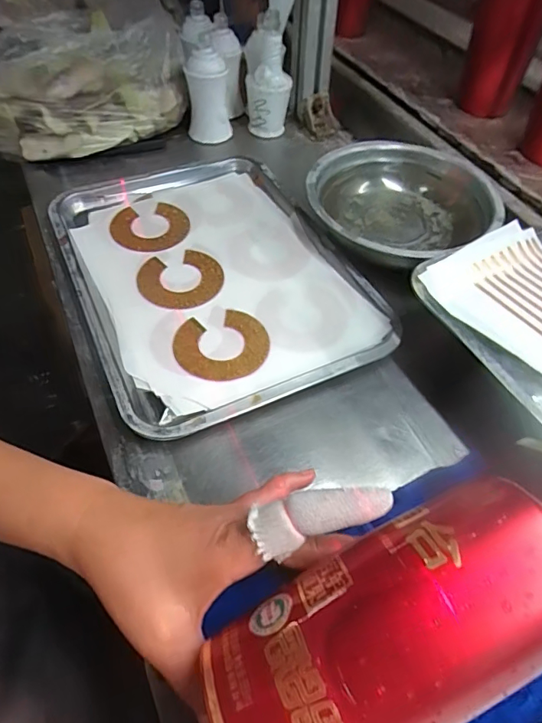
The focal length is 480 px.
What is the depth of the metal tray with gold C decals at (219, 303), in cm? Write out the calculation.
Edge pixels: (117, 409), (392, 309)
Physical size ≈ 29.1 cm
Size in pixels = √((392 - 117)² + (409 - 309)²) = 293 px
Distance = focal length · physical size / size in pixels = 480 · 29.1 / 293 = 47.7 cm
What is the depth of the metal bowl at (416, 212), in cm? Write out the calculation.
Edge pixels: (308, 203), (503, 203)
Physical size ≈ 20.9 cm
Size in pixels = 503 - 308 = 195 px
Distance = focal length · physical size / size in pixels = 480 · 20.9 / 195 = 51.4 cm
